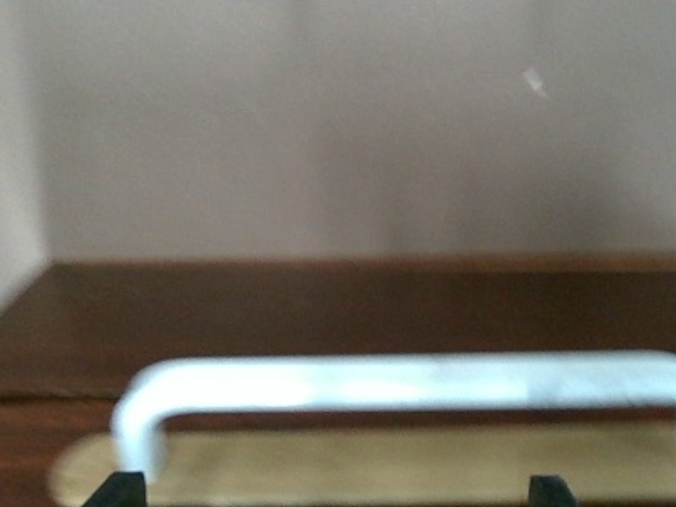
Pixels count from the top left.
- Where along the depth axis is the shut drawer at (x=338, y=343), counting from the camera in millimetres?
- 253 mm.
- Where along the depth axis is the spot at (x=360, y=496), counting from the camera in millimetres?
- 172 mm.
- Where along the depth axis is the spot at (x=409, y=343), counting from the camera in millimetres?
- 251 mm.
